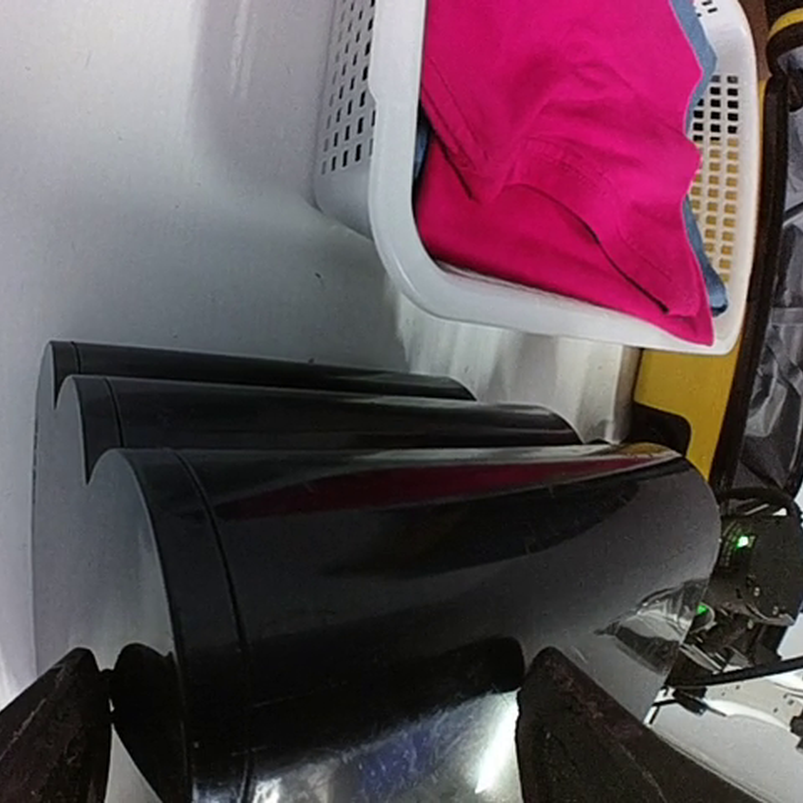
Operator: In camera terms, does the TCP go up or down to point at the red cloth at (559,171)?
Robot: Up.
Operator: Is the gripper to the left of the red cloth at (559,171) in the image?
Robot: Yes.
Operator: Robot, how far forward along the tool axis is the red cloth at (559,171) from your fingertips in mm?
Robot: 169 millimeters.
